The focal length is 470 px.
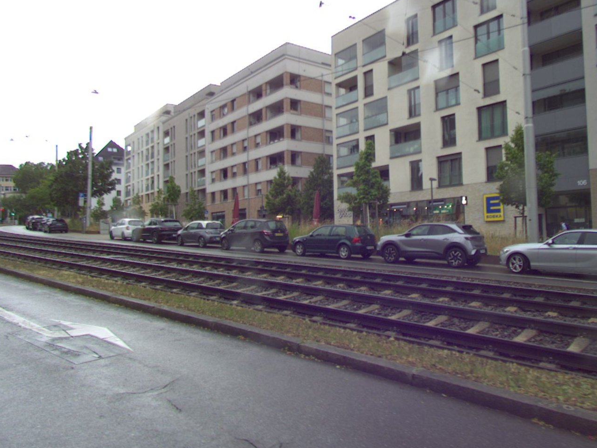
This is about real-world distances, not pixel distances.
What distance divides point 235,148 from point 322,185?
18237 millimetres

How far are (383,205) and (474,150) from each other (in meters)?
7.64

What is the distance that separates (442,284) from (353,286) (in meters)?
2.12

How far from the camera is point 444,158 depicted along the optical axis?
34282 millimetres

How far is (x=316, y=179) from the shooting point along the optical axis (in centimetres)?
4959

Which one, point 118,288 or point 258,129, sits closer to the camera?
point 118,288

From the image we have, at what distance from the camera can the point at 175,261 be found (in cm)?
1609

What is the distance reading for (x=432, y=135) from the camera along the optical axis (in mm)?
34930

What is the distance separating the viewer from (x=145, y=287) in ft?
33.6

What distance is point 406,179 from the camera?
3707 centimetres

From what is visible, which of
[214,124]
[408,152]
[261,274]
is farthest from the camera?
[214,124]

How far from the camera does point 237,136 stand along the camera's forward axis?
6077 cm

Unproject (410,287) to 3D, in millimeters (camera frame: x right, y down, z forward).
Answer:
(2327, 1275, 9682)

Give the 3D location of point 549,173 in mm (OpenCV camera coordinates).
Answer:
(11779, -2273, 21299)

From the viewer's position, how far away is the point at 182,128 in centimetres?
7653

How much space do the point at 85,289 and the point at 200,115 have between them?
65.9 meters

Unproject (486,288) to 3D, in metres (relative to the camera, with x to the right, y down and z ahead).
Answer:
(4.13, 1.37, 10.10)

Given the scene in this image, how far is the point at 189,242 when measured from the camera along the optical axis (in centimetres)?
2723

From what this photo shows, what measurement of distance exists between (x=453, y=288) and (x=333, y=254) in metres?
9.15

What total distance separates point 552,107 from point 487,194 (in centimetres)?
785

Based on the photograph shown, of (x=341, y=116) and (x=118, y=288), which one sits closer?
(x=118, y=288)

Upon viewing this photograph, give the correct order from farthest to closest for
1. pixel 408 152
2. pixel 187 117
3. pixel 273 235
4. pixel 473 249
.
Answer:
1. pixel 187 117
2. pixel 408 152
3. pixel 273 235
4. pixel 473 249
